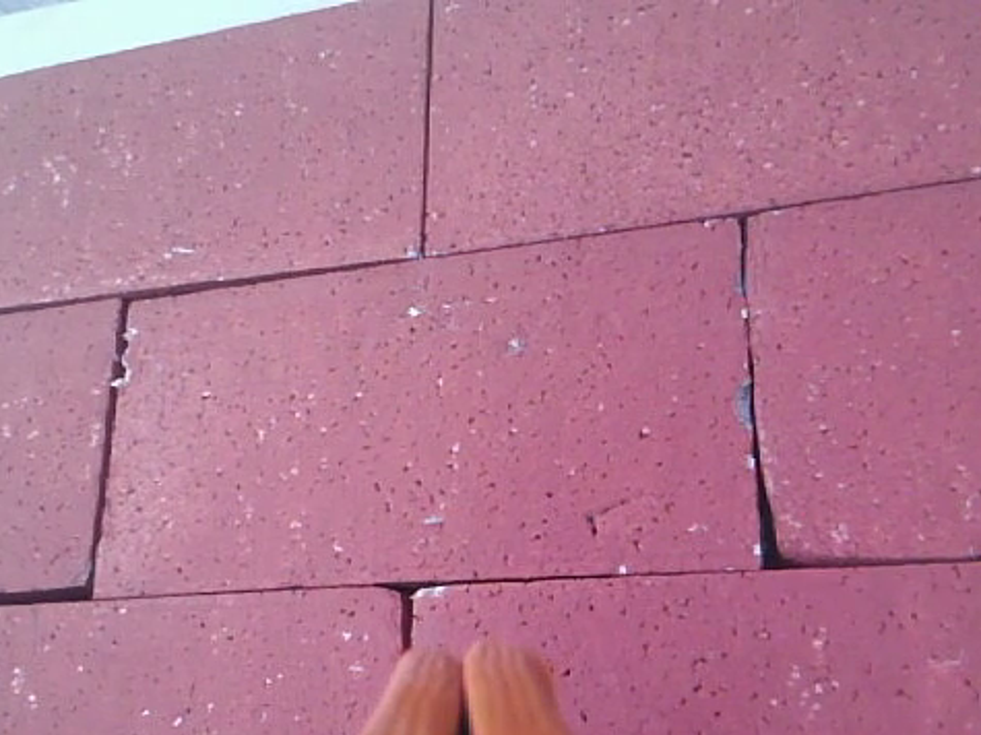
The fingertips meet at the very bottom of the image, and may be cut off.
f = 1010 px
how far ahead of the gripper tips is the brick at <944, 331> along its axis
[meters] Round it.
0.20 meters
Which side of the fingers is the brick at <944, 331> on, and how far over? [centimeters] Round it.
14 centimeters right
